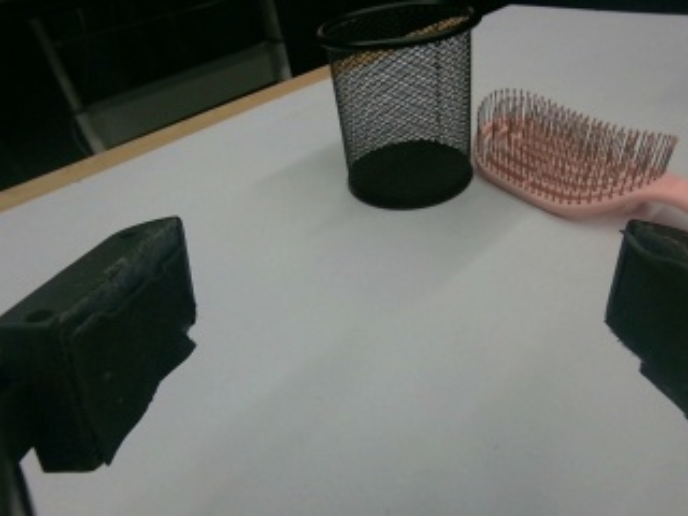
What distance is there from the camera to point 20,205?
14.62 inches

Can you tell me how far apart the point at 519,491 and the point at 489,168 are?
0.20 metres

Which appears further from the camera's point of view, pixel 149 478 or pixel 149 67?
pixel 149 67

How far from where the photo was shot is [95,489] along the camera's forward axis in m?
0.17

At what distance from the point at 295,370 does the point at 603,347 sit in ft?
0.42

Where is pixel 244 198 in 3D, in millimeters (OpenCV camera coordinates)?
(-68, -41, 327)

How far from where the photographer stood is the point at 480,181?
29.7cm

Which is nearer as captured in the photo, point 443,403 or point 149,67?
point 443,403

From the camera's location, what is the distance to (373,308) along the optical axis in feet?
0.73

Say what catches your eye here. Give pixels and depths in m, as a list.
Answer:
- brush bristles [570, 151]: 0.280 m

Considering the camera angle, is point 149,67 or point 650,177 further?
point 149,67

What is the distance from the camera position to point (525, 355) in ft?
0.61

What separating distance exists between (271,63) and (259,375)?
1.85 metres

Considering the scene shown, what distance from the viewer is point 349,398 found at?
185mm

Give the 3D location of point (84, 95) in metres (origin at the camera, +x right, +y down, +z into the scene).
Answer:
(-0.820, -0.516, 1.522)

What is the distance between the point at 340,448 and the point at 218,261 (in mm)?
142

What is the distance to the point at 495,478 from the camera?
0.15 meters

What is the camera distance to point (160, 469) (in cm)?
17.4
